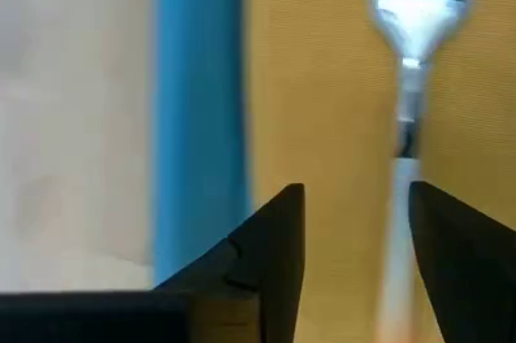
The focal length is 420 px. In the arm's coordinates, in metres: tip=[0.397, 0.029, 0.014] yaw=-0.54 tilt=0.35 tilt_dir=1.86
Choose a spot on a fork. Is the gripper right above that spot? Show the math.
Fork: pixel (417, 8)
Where the gripper would land: (362, 180)
Offset right in the image ≈ 0.015 m
Offset up in the image ≈ 0.049 m
Image right, in the arm's axes = (cos(yaw), sin(yaw)) = (cos(-0.54), sin(-0.54)) = (0.858, -0.514)
Image up, in the arm's axes = (-sin(yaw), cos(yaw)) = (0.514, 0.858)
Move = offset right × image right + offset up × image up = 0.015 × (0.858, -0.514) + 0.049 × (0.514, 0.858) = (0.038, 0.034) m
Target = tip + move = (0.397, 0.029) + (0.038, 0.034) = (0.435, 0.063) m
Length of the move = √(0.038² + 0.034²) = 0.051 m
Lined up (within 0.02 m)? 0.051 ≥ 0.02, so no
